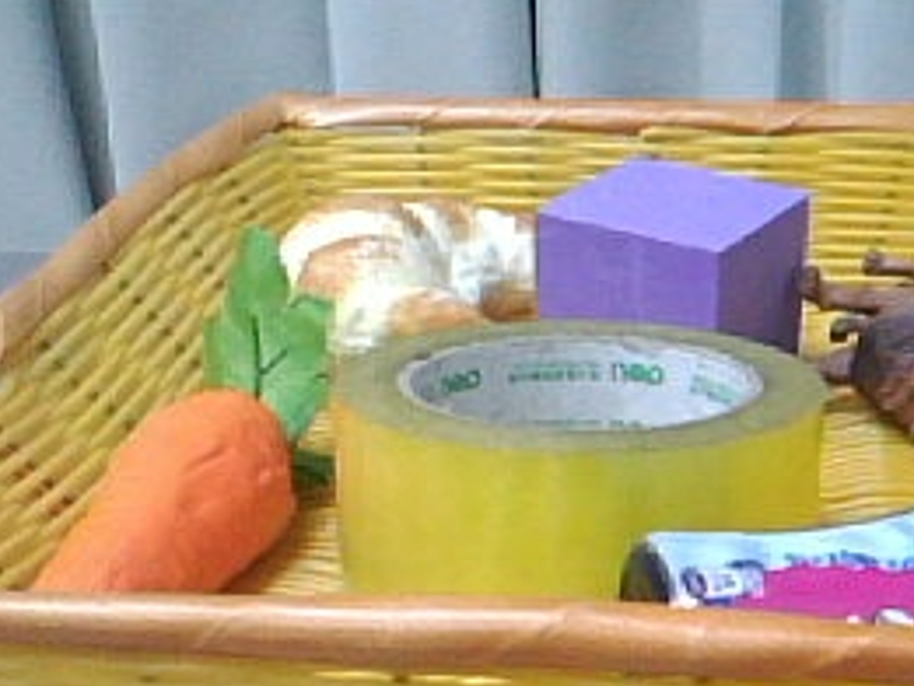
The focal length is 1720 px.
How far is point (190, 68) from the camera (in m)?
0.74
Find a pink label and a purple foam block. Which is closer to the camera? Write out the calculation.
Pink label: at (870, 586), depth ≈ 29.6 cm
Purple foam block: at (670, 250), depth ≈ 46.5 cm
Compare the depths: 29.6 < 46.5
Answer: pink label
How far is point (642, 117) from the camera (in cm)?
59.1
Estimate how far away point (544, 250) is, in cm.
48.5
